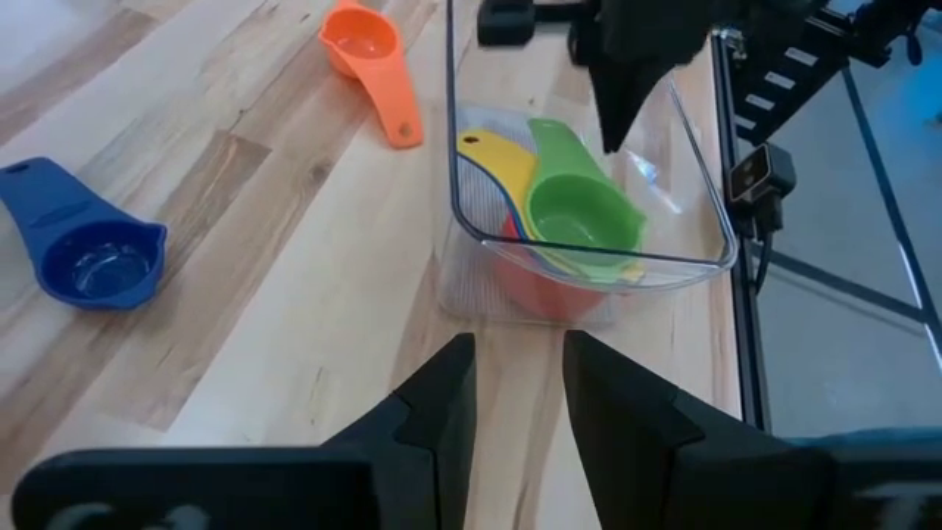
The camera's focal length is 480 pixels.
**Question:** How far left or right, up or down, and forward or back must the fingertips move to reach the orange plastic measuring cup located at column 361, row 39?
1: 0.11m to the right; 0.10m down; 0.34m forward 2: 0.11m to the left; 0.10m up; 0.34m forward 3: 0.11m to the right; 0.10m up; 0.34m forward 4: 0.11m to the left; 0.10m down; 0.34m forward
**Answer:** 2

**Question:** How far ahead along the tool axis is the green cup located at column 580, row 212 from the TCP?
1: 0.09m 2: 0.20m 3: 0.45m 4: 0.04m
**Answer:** 2

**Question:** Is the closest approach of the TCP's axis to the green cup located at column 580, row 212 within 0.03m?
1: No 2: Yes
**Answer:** 1

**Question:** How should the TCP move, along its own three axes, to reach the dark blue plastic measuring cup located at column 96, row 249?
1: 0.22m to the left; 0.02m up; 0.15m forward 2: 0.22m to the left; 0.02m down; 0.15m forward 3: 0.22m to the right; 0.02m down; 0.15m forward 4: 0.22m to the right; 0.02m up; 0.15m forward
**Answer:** 2

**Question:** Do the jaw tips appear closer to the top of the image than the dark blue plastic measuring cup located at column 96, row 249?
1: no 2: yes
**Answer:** 1

